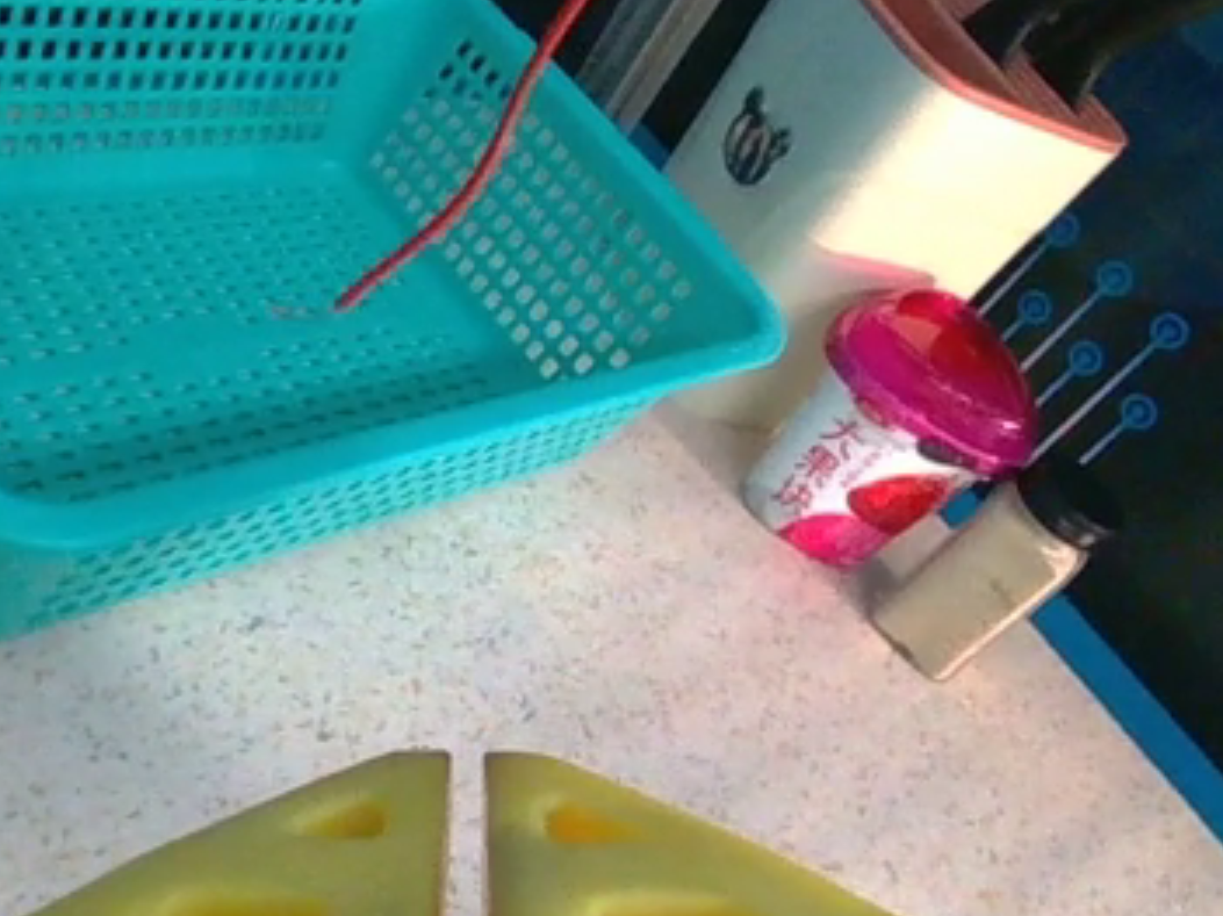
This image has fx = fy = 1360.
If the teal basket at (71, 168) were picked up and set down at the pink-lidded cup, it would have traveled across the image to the right.
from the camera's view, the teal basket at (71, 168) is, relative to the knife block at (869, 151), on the left.
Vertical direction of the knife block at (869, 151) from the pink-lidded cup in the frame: up
